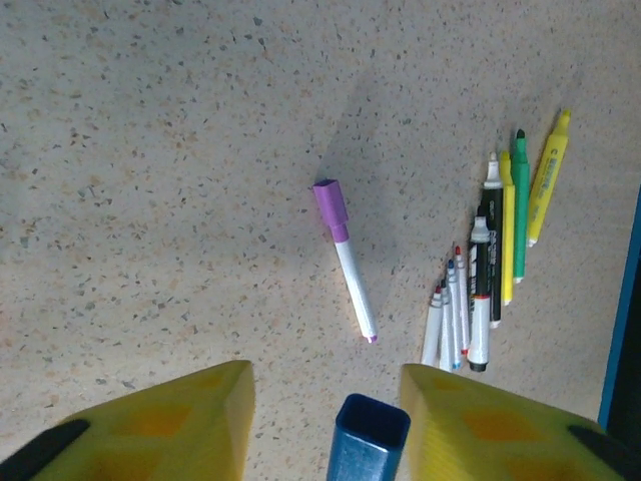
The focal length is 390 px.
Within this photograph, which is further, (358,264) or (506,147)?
(506,147)

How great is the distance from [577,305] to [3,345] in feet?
1.591

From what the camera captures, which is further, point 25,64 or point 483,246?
point 483,246

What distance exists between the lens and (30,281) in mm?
152

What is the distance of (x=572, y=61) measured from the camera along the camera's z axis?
342mm

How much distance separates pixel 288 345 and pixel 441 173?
0.155 meters

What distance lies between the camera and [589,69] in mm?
360

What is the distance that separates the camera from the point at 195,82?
175 millimetres

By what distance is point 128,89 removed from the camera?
16.1 cm

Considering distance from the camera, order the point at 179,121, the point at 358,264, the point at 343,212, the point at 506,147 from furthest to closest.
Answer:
the point at 506,147 > the point at 358,264 > the point at 343,212 > the point at 179,121

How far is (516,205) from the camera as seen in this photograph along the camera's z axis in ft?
1.008

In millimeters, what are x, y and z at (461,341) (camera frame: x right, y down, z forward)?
(108, 77, 297)

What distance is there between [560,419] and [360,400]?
0.113 feet

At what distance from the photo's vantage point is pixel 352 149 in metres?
0.227

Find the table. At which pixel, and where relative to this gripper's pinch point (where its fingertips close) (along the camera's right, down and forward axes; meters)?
[150,150], offset (-0.075, -0.073, 0.076)

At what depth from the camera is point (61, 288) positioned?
0.519 feet

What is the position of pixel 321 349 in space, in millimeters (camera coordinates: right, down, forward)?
(0, 66, 236)

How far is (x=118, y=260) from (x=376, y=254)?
0.482ft
